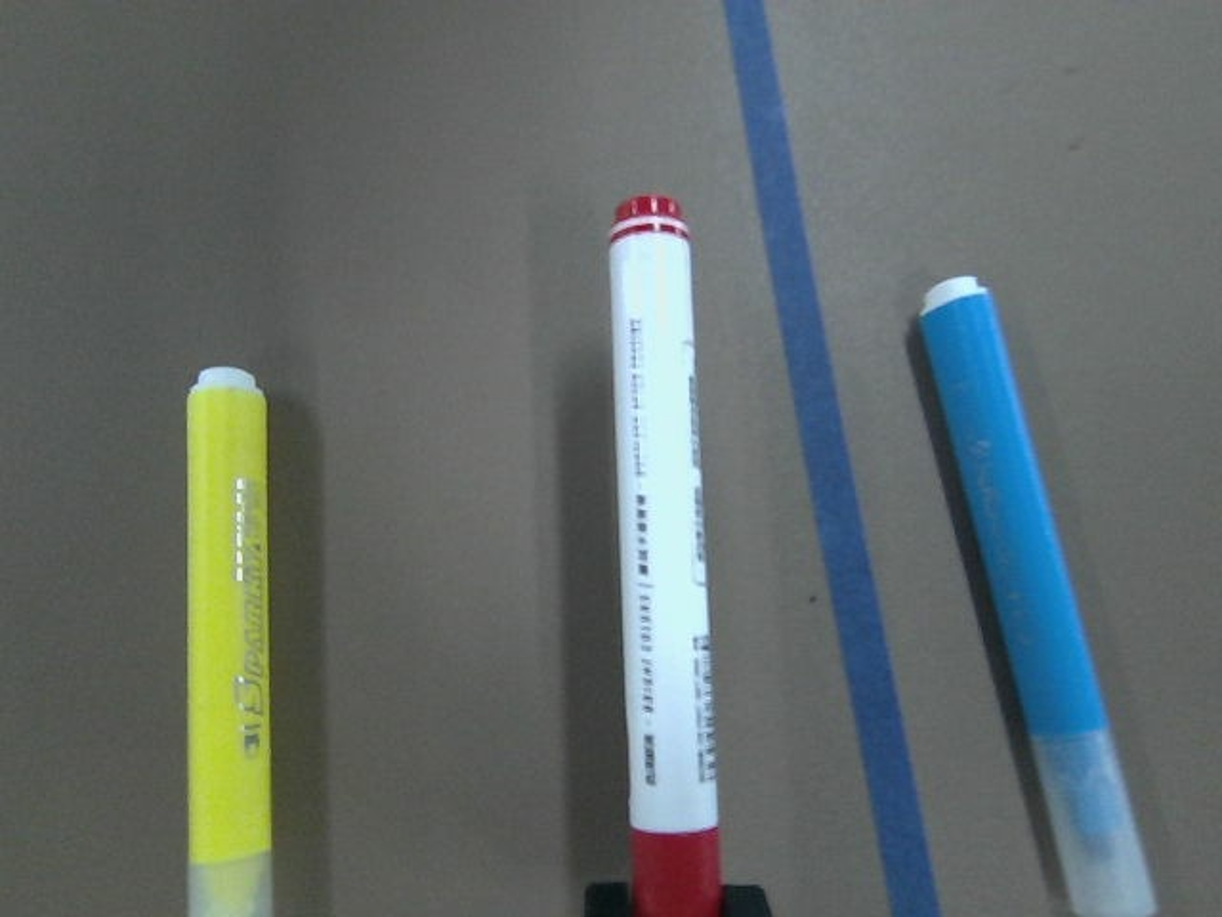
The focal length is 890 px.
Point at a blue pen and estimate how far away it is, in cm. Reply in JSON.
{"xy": [1100, 854], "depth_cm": 18.1}
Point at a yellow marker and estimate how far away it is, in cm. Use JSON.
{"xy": [226, 409], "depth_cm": 18.6}
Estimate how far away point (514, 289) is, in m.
0.21
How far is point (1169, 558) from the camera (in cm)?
19.9
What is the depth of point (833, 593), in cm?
19.6
